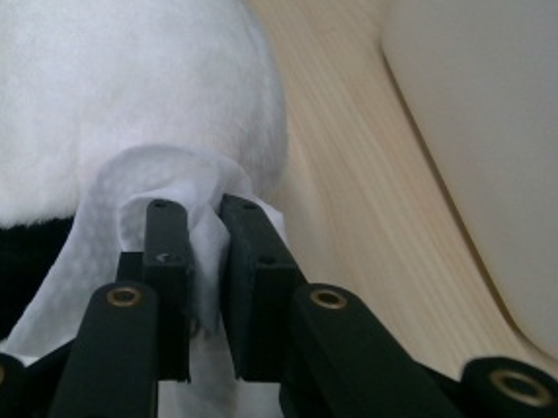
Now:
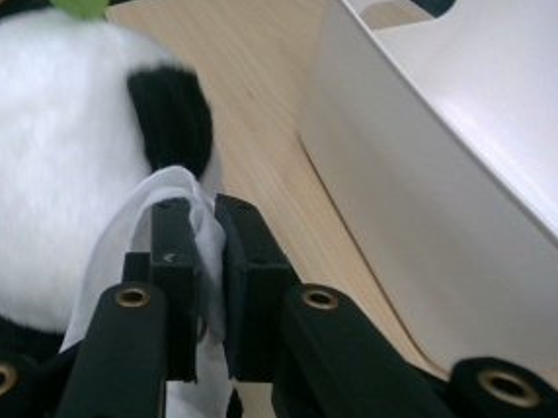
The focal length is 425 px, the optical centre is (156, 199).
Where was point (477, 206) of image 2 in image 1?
out of view
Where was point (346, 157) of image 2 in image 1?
[453, 69]
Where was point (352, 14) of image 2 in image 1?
out of view
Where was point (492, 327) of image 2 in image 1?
out of view
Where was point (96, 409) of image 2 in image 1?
on the gripper
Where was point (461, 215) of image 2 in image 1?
out of view
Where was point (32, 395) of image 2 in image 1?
on the gripper
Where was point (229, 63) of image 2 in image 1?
out of view
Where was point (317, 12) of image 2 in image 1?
out of view
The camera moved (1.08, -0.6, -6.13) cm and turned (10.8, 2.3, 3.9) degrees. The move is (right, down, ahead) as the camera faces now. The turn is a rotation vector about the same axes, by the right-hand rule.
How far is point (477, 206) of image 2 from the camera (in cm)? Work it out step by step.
Match in image 1: out of view, so can't triangulate
Estimated depth ≈ 19.8 cm
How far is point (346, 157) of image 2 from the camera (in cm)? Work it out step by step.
Match in image 1: (453, 69)
Lens distortion: small
Without the rotation = (453, 69) rotated by (-10.8, -2.3, -3.9) degrees = (411, 137)
Parallax in x = 411 - 346 = 65 px
Pixels from centre = 411 - 156 = 255 px
Depth = (focal length × move right - pixels from centre × move ahead) / parallax = (425 × 1.08 - 255 × (-6.13)) / 65 = (459 - (-1563.15)) / 65 = 2022.15 / 65 = 31.1 cm
